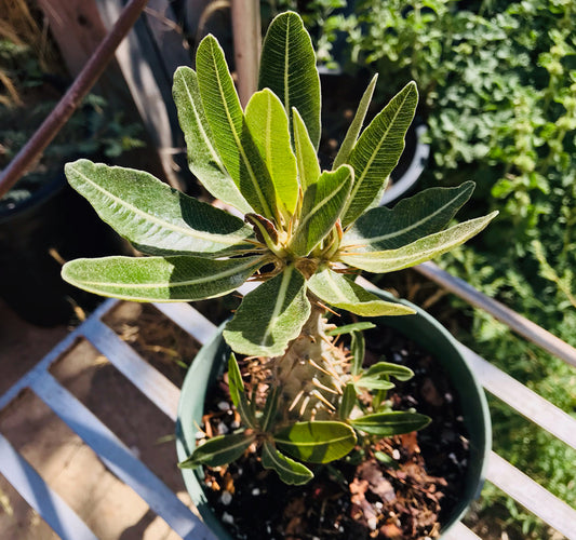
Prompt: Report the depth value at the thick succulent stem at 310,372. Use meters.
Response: 0.435 meters.

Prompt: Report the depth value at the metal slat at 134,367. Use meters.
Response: 0.600 meters.

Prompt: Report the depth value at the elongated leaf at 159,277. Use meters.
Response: 0.355 meters.

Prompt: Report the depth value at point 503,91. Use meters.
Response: 0.754 meters.

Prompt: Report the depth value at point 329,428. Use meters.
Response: 0.412 meters.

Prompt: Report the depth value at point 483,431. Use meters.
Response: 0.484 meters.

